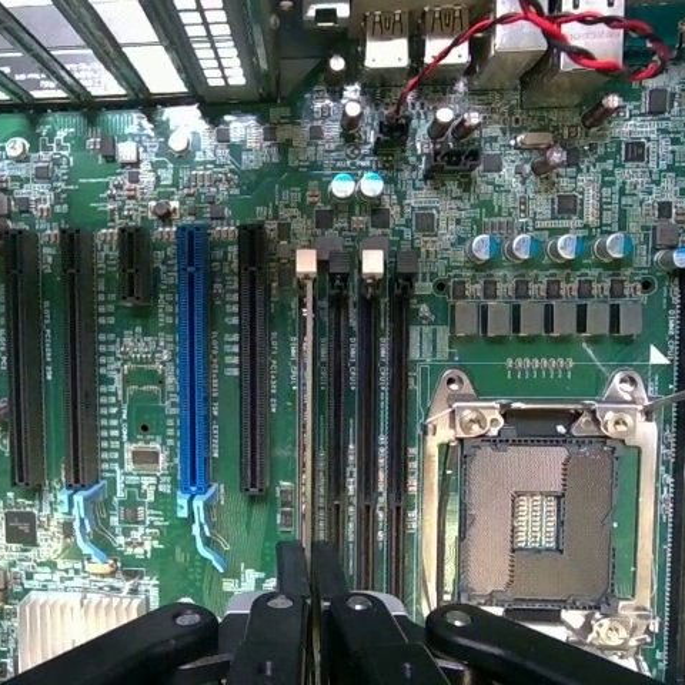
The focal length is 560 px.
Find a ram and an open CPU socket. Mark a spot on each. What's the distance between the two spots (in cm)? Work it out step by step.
Ram: at (306, 370), depth ≈ 18.9 cm
Open CPU socket: at (540, 514), depth ≈ 18.9 cm
Offset across the image ≈ 9.3 cm
Depth offset = 18.9 − 18.9 = 0.0 cm
Total distance = √(offset across the image² + depth offset²) = √(9.3² + 0.0²) = 9.3 cm
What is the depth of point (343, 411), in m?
0.192
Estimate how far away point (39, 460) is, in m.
0.201
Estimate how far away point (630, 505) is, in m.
0.187
